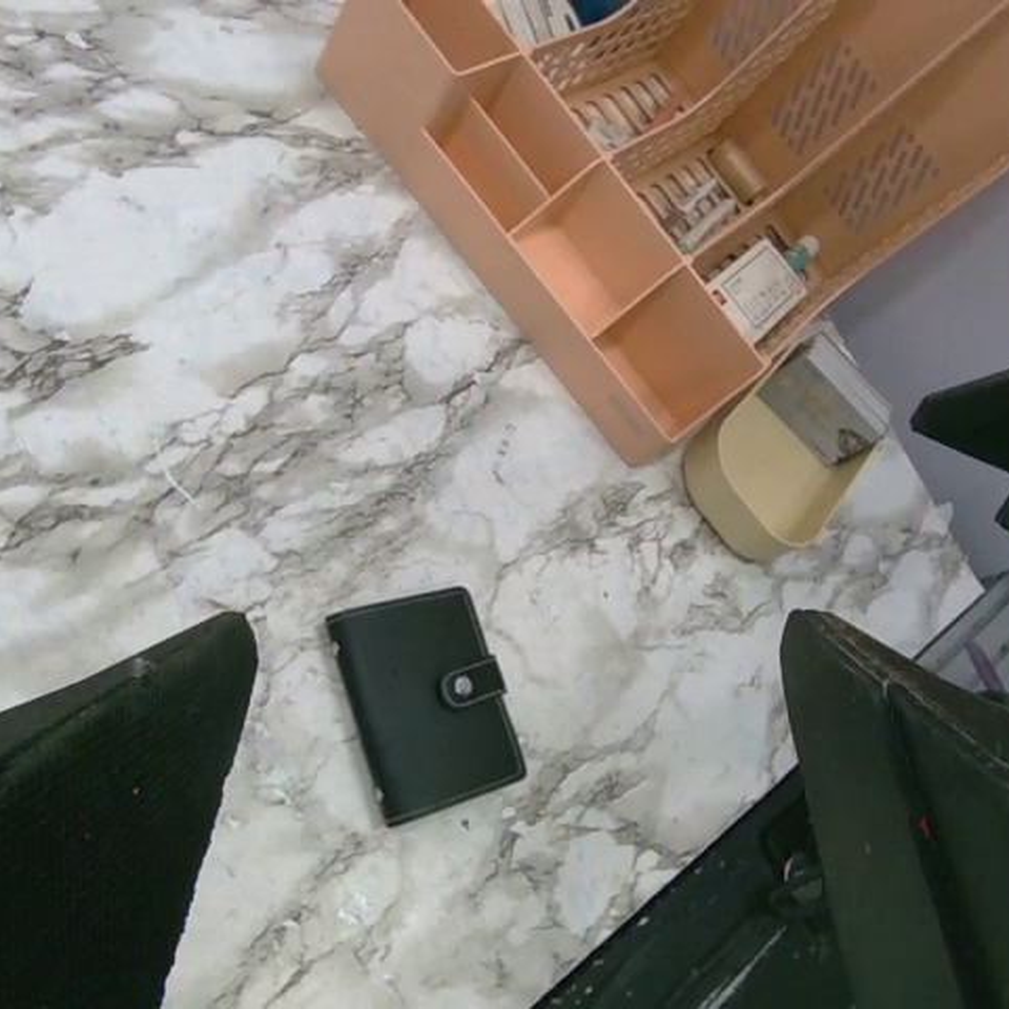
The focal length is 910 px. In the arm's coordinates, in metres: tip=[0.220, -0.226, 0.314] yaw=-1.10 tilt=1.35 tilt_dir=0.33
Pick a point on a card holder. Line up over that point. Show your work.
Card holder: at (425, 705)
Going straight down, the gripper lands at: (161, 818)
Error right in the image: about 0.110 m
Error up in the image: about 0.058 m
Image right, in the arm's axes = (cos(yaw), sin(yaw)) = (cos(-1.10), sin(-1.10)) = (0.454, -0.891)
Image up, in the arm's axes = (-sin(yaw), cos(yaw)) = (0.891, 0.454)
Move = error right * image right + error up * image up = 0.110 * (0.454, -0.891) + 0.058 * (0.891, 0.454) = (0.102, -0.072) m
Goal = tip + move = (0.220, -0.226) + (0.102, -0.072) = (0.322, -0.298) m
Distance to move = sqrt(0.102^2 + (-0.072)^2) = 0.125 m
Already lined up (within 0.02 m)? 0.125 >= 0.02, so no
